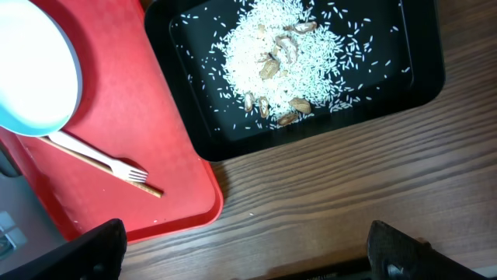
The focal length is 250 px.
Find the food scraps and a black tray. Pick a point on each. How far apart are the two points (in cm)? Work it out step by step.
Food scraps: at (271, 54), depth ≈ 28.7 cm
Black tray: at (311, 133), depth ≈ 28.7 cm
Offset across the image ≈ 10.1 cm
Depth offset = 28.7 - 28.7 = 0.0 cm
Distance = √(offset across the image² + depth offset²) = √(10.1² + 0.0²) = 10.1 cm
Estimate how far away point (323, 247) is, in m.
0.363
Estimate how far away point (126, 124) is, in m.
0.350
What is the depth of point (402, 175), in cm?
31.3
